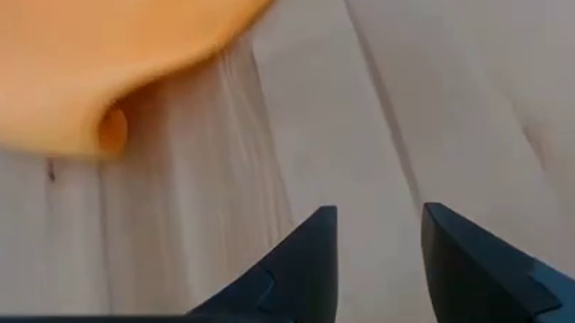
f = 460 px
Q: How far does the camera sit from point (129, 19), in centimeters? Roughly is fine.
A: 22 centimeters.
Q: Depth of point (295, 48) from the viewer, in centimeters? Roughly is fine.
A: 19 centimeters.
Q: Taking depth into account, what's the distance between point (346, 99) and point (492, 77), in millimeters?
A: 54 millimeters.
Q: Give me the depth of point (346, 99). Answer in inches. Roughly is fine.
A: 7 inches.
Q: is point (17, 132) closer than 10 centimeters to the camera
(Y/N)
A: N.
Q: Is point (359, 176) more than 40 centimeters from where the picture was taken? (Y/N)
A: N.
